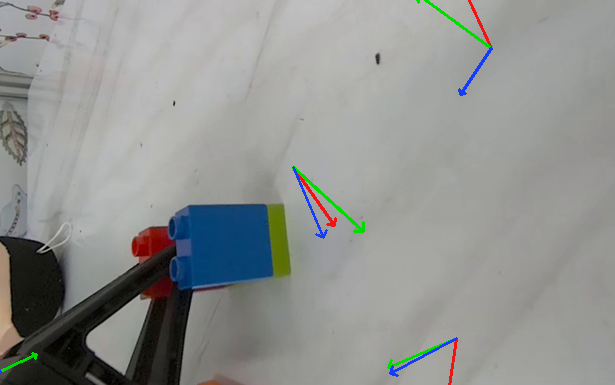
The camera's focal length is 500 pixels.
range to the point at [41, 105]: 29 inches
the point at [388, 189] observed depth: 7 inches
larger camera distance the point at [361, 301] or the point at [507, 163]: the point at [361, 301]
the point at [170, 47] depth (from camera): 14 inches
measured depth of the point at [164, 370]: 9 inches
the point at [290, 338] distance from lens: 9 inches
